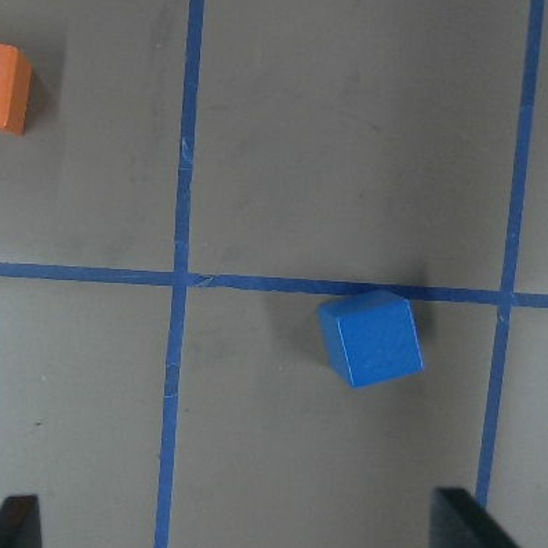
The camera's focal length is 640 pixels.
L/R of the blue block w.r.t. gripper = right
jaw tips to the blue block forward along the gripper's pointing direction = 25.1 centimeters
